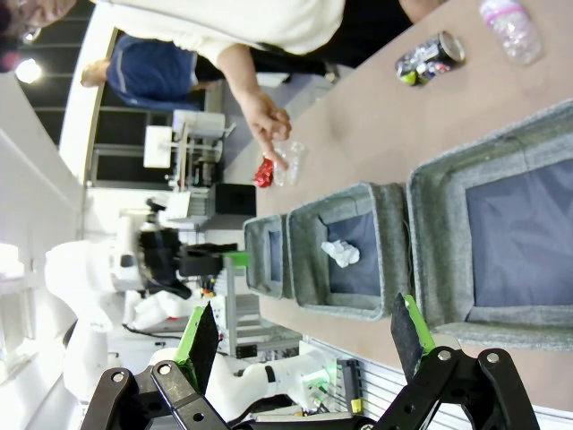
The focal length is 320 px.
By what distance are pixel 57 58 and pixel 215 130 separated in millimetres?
3902

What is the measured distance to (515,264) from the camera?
0.328 m

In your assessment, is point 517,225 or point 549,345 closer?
point 549,345

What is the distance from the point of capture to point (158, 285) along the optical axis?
47.1 centimetres

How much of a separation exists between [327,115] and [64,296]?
2.209 feet

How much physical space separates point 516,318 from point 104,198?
19.845 feet

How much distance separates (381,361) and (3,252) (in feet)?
9.288

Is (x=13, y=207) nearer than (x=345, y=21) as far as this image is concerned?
No

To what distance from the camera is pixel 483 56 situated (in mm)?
358

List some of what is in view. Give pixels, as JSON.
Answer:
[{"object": "clear container", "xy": [288, 161]}]

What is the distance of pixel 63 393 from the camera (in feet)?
9.537

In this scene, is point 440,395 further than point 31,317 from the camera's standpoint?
No

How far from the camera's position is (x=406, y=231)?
494mm

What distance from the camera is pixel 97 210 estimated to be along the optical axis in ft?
16.881

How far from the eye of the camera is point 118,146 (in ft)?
18.086

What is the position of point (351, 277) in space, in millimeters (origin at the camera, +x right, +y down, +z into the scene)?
(136, 110, 648)

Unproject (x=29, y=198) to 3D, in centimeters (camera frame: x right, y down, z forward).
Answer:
(-262.0, -25.0, 264.3)

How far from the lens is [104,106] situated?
18.167 feet
